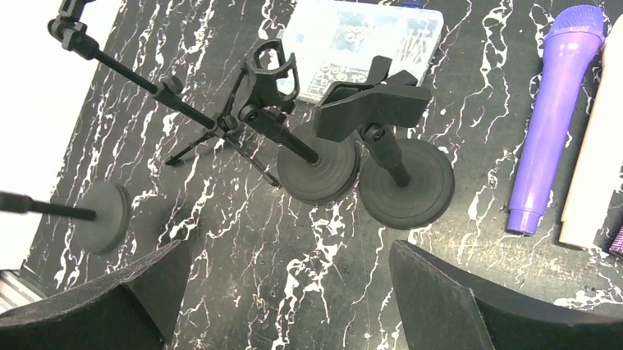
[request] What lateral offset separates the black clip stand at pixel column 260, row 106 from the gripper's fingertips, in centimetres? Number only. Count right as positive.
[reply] -2.5
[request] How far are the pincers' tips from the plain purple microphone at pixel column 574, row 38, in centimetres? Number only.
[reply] 38.3
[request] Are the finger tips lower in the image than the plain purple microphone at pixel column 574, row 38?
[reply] yes
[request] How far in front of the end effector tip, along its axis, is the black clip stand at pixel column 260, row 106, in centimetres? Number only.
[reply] 18.9
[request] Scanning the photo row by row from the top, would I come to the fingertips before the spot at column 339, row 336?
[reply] yes
